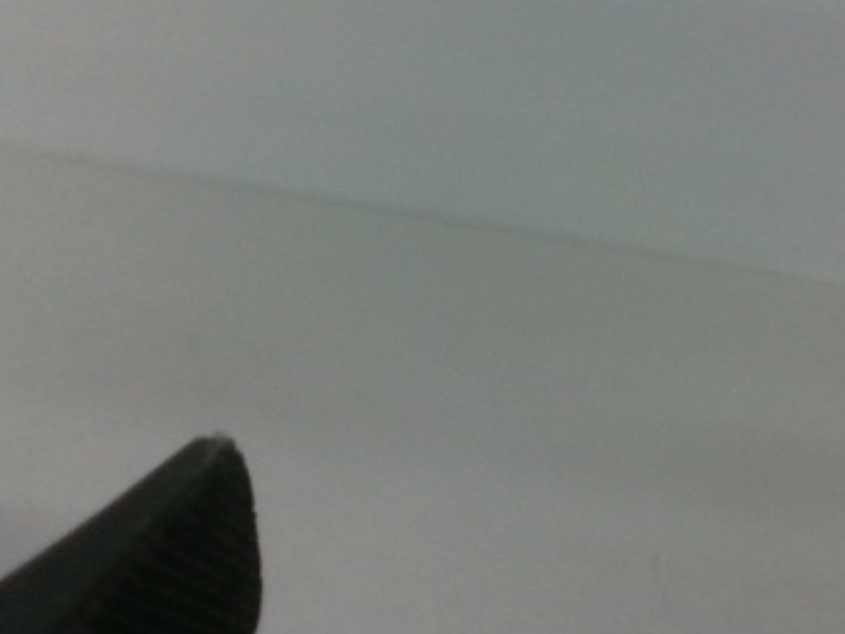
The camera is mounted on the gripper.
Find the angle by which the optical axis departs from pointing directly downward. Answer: 51°.
